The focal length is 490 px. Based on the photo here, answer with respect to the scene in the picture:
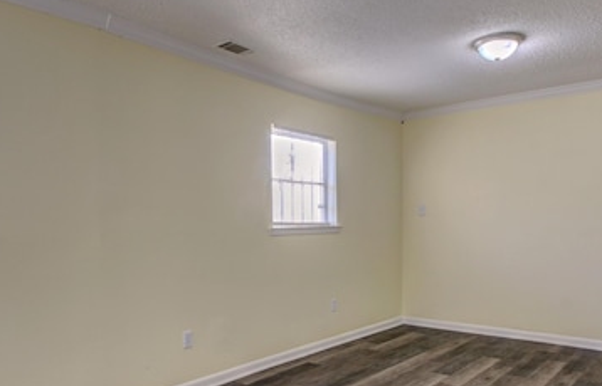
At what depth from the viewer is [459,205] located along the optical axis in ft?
17.7

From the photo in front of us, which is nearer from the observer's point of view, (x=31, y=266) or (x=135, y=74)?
(x=31, y=266)

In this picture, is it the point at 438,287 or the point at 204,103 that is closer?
the point at 204,103

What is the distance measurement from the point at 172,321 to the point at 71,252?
2.81 feet

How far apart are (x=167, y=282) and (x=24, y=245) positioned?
0.95 meters

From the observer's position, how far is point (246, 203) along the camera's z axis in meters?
3.91

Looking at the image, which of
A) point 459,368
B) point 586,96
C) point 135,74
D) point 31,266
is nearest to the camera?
point 31,266

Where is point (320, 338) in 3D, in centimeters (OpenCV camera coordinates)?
(18, 139, 457)

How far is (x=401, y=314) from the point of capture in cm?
573

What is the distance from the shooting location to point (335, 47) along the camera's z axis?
3.63 meters

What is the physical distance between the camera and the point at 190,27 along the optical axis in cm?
323

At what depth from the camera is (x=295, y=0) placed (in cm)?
290

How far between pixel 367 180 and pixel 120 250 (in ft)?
9.78

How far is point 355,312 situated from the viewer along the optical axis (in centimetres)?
504

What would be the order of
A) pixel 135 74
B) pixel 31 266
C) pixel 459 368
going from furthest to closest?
pixel 459 368
pixel 135 74
pixel 31 266

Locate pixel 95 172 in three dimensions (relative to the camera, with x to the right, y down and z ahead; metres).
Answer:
(-1.25, -0.12, 2.95)

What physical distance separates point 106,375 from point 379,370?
83.4 inches

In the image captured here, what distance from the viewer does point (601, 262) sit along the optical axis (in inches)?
178

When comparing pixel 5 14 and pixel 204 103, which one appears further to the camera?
pixel 204 103

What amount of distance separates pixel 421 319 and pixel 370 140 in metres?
2.14

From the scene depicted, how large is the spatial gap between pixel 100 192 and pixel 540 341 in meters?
4.27

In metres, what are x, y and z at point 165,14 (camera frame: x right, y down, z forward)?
(-0.82, -1.07, 3.03)

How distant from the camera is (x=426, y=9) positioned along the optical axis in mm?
3025
